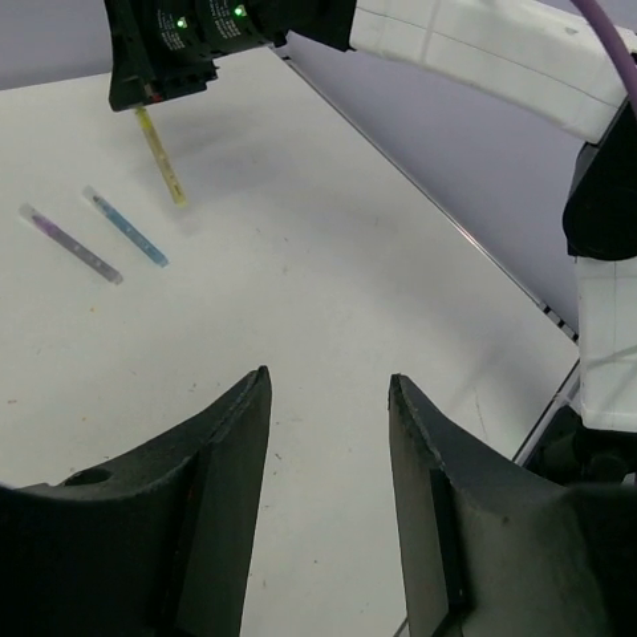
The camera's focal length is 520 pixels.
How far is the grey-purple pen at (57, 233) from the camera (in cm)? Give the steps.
Physical span ≈ 12.5 cm
Edge pixels: (22, 208), (121, 281)
Span in the image = sqrt((121 - 22)^2 + (281 - 208)^2) = 123 px
Depth = focal length * physical span / span in the image = 520 * 12.5 / 123 = 52.8 cm
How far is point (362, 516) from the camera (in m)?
0.487
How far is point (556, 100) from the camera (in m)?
0.322
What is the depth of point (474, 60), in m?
0.329
